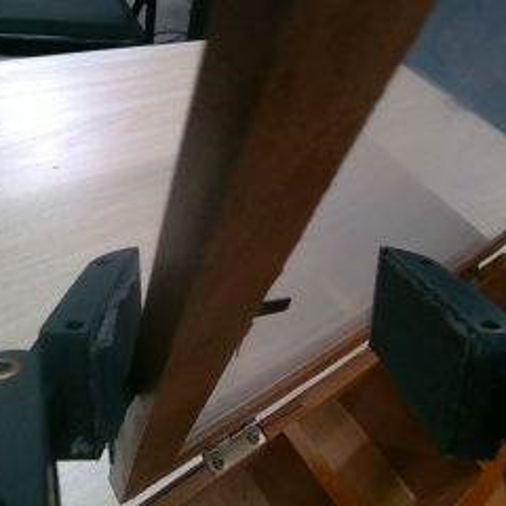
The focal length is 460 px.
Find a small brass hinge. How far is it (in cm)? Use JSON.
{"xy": [239, 445], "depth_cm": 16.2}
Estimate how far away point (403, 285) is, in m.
0.088
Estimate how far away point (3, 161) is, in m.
0.291
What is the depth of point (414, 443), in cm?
21.2
